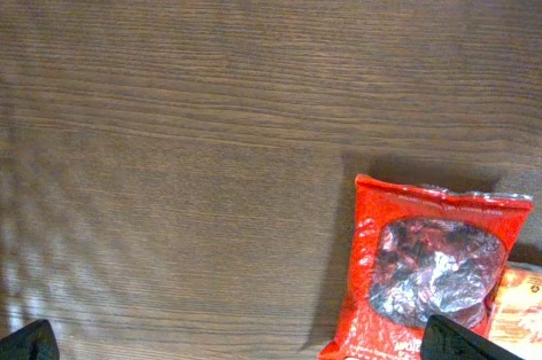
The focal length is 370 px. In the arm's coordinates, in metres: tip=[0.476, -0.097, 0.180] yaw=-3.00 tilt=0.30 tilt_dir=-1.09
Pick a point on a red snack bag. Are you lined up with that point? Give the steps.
Red snack bag: at (436, 235)
Spot straight below the gripper: (267, 208)
Offset right in the image ≈ 0.112 m
Offset up in the image ≈ -0.010 m
Image right, in the arm's axes = (cos(yaw), sin(yaw)) = (cos(-3.00), sin(-3.00)) = (-0.990, -0.141)
Image up, in the arm's axes = (-sin(yaw), cos(yaw)) = (0.141, -0.990)
Move = offset right * image right + offset up * image up = 0.112 * (-0.990, -0.141) + (-0.010) * (0.141, -0.990) = (-0.112, -0.006) m
Target = tip + move = (0.476, -0.097) + (-0.112, -0.006) = (0.364, -0.103) m
Length of the move = sqrt((-0.112)^2 + (-0.006)^2) = 0.112 m
Lined up (within 0.02 m)? 0.112 >= 0.02, so no
